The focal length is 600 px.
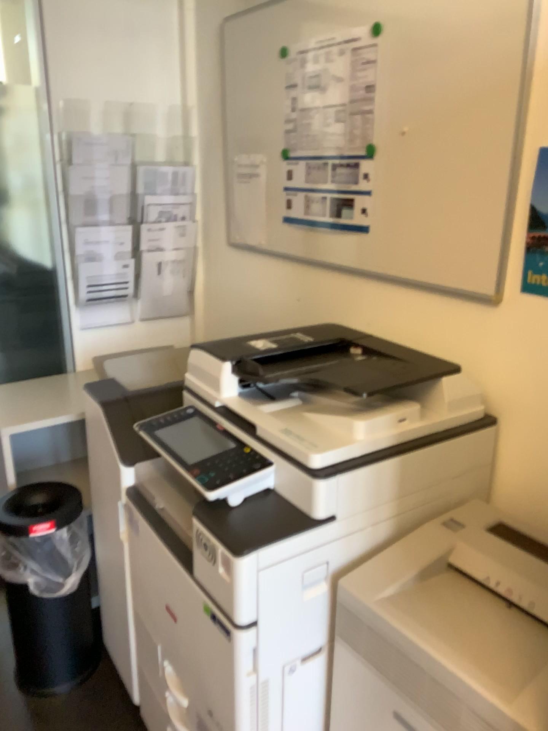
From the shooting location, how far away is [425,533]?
1213 mm

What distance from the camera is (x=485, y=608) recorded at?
1078mm

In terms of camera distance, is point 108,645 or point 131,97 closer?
point 108,645

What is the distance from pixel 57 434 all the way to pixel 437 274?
1592mm

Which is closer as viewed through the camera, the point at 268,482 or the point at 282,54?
the point at 268,482

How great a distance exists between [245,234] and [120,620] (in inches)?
53.4

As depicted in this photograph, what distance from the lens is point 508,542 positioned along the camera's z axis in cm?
119

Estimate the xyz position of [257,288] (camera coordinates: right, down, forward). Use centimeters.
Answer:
(-6, -25, 221)

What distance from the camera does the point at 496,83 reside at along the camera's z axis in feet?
4.03

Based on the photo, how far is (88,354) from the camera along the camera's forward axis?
235 cm

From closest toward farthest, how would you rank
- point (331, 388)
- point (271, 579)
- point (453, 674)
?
point (453, 674) → point (271, 579) → point (331, 388)

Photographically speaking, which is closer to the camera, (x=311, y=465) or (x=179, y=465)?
(x=311, y=465)

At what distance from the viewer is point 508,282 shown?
130 centimetres

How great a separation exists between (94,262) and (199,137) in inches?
25.0

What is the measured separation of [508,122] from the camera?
1.22 metres

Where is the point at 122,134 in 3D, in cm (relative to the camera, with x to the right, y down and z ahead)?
(-55, -82, 221)

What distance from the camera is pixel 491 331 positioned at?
136 centimetres

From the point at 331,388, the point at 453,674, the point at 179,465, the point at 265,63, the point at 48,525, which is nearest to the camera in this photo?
the point at 453,674

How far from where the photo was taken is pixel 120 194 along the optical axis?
2.21m

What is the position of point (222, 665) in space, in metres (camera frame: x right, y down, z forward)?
(-0.10, 0.59, 1.16)

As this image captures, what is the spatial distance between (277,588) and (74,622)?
3.55ft

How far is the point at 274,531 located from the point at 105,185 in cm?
154

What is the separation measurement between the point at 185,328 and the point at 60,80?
1.03 meters
